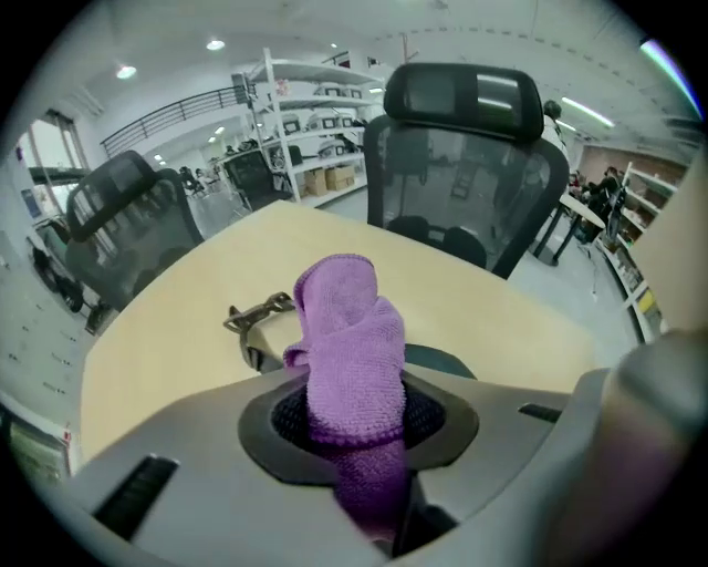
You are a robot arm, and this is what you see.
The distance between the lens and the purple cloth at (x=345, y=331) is 9.1 centimetres.
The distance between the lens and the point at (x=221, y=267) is 35.2 centimetres.
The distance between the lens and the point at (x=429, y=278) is 27.5 centimetres.
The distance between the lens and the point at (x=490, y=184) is 28.0 centimetres.
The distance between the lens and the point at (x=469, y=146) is 26.7 centimetres.
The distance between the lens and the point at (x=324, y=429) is 6.6 centimetres.
